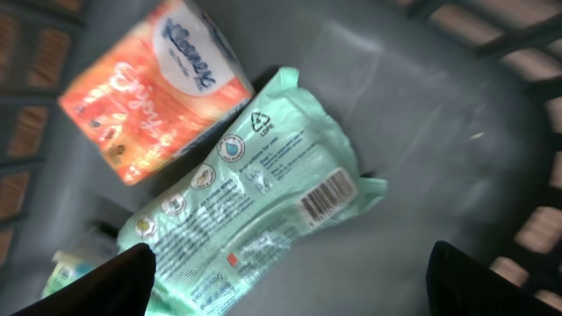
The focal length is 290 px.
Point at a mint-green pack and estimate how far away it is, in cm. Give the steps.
Pixel: (255, 211)
Opposite edges: (155, 273), (339, 127)
Apparent size = √((339 − 155)² + (273 − 127)²) = 235 px
Actual size ≈ 10.1 cm
Distance from the camera = focal length × actual size ÷ apparent size = 290 × 10.1 ÷ 235 = 12.5 cm
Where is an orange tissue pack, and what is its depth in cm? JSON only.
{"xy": [159, 83], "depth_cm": 12.1}
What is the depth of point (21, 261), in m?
0.173
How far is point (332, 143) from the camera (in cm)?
14.0
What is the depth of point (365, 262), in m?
0.166
